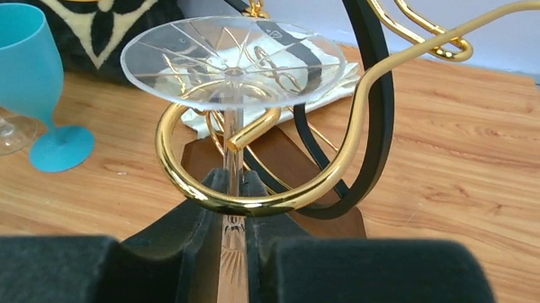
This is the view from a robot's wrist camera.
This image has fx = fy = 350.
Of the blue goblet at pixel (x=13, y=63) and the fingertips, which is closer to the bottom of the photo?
the fingertips
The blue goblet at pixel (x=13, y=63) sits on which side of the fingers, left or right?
left
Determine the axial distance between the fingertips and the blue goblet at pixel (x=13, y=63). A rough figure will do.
15 centimeters
